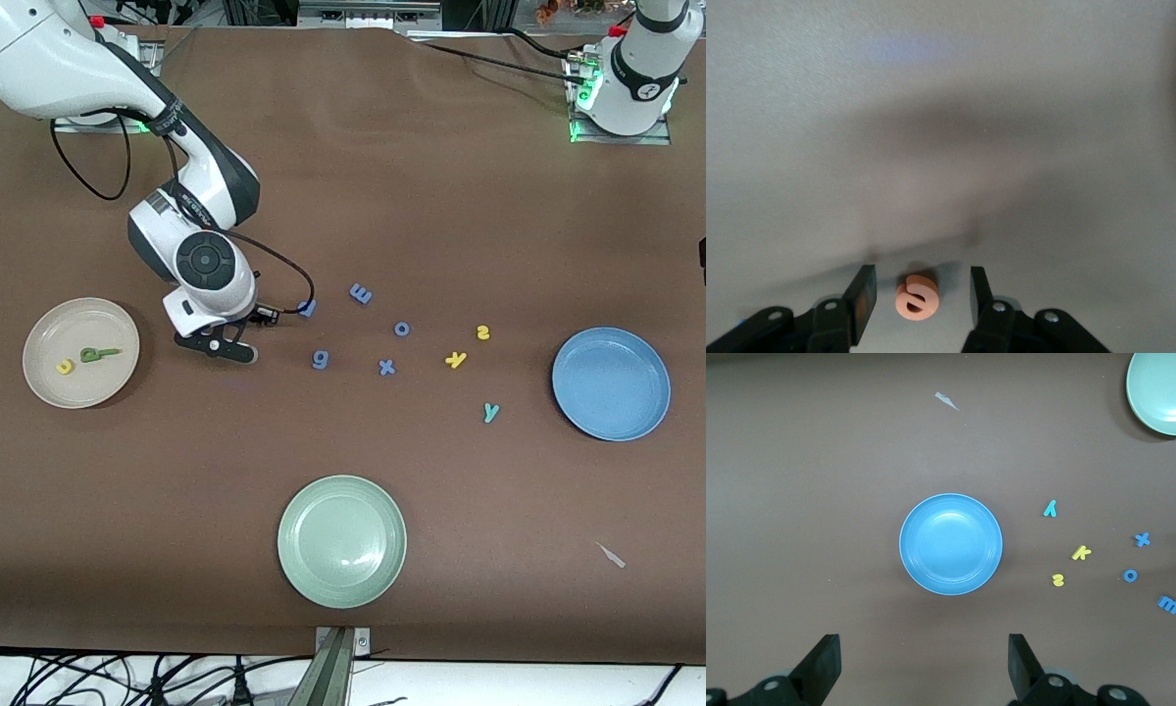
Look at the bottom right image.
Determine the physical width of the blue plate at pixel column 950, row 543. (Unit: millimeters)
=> 199 millimeters
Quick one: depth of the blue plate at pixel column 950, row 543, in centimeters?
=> 56.5 centimeters
